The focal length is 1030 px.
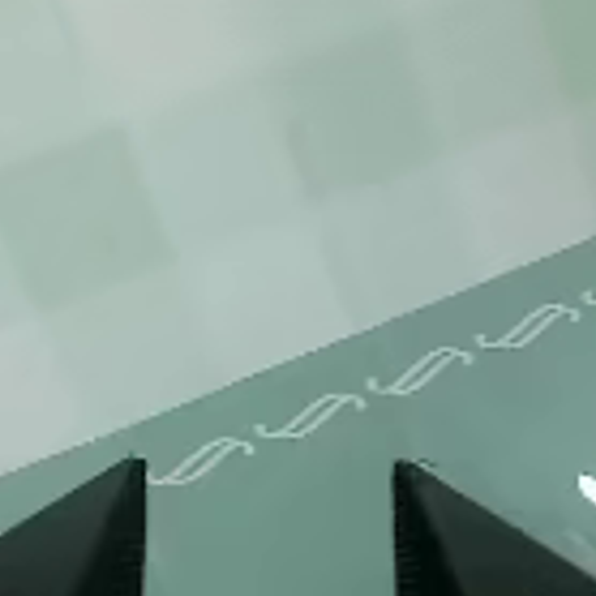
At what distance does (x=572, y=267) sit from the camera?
30.6 centimetres

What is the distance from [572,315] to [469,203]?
48mm

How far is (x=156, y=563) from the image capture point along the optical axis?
0.969 ft

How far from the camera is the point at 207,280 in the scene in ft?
0.925

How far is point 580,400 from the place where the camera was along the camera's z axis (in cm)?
31.6

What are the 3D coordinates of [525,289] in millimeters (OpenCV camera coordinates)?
(67, -2, 304)

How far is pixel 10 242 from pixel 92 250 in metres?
0.021

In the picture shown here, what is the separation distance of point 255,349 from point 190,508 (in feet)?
0.164

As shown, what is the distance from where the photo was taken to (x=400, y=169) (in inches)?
11.36

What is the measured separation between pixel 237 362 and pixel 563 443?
107 mm

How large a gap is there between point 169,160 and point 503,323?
10.9cm

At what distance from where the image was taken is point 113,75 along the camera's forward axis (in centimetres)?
26.6

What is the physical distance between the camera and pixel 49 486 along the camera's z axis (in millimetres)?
283

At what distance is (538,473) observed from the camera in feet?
1.044

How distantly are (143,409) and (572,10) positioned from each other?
0.163 meters

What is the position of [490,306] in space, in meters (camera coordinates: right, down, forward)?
(0.056, 0.003, 0.303)

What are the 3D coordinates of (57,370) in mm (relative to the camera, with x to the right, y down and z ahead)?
(-65, 20, 277)

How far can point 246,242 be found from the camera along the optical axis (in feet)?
0.926
